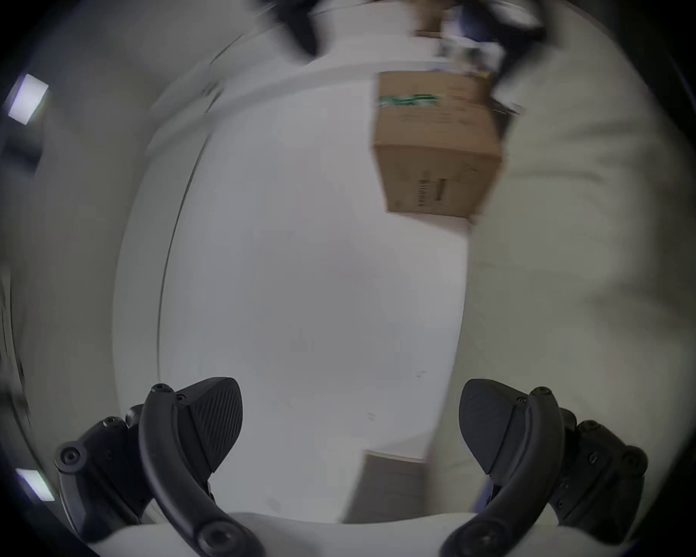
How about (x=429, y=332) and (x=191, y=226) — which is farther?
(x=191, y=226)

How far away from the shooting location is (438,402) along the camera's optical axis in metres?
1.058

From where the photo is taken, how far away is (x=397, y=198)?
1106mm

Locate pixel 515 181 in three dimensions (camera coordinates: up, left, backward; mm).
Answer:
(311, -531, -508)

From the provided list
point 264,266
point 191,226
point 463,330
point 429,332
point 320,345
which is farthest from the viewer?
point 191,226

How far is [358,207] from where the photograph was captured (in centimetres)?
131.3

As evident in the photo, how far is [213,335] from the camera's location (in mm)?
1475

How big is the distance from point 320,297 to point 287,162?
108.7 cm

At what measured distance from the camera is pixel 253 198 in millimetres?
1522

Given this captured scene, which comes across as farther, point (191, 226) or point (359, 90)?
point (191, 226)

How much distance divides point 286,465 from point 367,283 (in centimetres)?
154.7

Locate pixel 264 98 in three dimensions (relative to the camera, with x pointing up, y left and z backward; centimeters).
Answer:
(202.3, 94.6, -176.2)

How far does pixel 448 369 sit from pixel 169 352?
244.2cm

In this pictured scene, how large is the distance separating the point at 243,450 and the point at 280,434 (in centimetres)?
51.9

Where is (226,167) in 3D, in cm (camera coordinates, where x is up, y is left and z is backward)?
(105.1, 115.2, -167.1)

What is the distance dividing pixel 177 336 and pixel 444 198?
2393 millimetres

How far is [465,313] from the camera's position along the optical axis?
976 millimetres

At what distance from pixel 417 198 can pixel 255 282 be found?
1168mm

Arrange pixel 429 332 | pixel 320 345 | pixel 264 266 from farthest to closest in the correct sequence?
pixel 264 266
pixel 320 345
pixel 429 332

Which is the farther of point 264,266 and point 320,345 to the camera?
point 264,266

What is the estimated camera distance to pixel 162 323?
1670mm

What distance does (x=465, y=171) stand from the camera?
71.6cm

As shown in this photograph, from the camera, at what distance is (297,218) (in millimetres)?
1402
